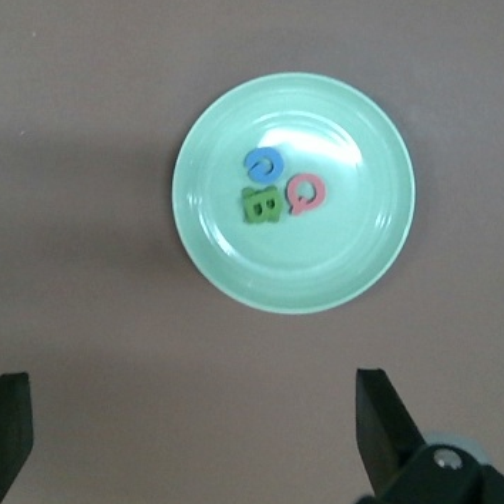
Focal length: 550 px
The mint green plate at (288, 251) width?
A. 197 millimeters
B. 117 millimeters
A
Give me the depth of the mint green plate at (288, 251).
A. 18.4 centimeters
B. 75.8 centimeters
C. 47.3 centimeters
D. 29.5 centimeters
C
